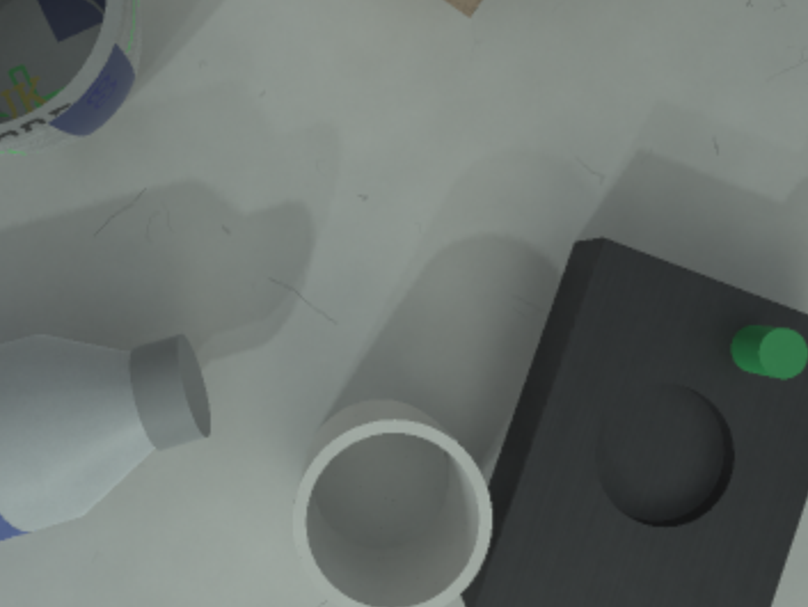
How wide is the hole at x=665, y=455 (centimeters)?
4

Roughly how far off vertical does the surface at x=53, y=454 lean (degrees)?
60

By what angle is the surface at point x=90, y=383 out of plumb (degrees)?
49

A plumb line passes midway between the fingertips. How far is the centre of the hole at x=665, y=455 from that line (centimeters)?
9

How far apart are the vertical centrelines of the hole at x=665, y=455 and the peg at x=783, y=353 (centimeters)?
4

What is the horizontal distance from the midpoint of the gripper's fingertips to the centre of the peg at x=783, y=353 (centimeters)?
12

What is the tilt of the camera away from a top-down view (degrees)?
7

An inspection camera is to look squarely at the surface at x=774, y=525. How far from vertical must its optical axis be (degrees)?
0

